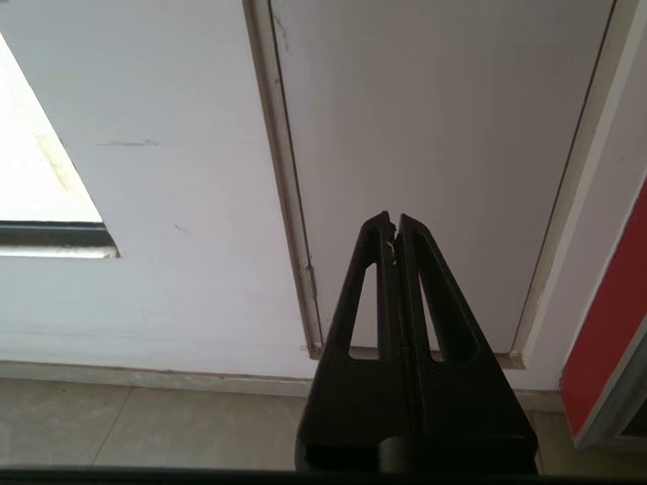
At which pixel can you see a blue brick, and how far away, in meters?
I don't see a blue brick.
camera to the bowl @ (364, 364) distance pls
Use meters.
I can't tell, because I don't see any bowl.
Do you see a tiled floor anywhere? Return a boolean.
True
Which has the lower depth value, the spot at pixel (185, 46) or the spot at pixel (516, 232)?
That would be the spot at pixel (185, 46).
